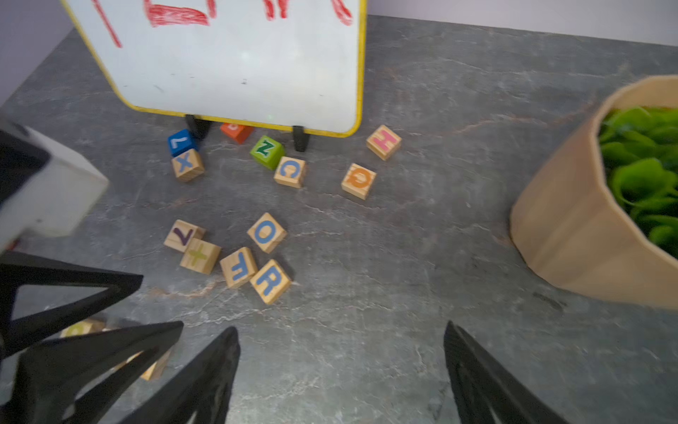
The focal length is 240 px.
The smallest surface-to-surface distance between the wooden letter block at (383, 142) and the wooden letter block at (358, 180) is 0.9 in.
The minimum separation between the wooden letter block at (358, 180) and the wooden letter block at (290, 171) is 1.8 in.
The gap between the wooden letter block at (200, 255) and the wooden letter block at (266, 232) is 1.5 in.
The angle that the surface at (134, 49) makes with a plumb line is 25 degrees.
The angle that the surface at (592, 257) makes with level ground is 83 degrees.
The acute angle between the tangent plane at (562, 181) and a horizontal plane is 86 degrees.
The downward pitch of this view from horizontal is 68 degrees.
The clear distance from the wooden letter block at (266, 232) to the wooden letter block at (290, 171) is 1.5 in.
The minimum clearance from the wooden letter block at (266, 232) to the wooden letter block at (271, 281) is 0.5 in.
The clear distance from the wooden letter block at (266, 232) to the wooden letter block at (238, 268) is 0.4 in.
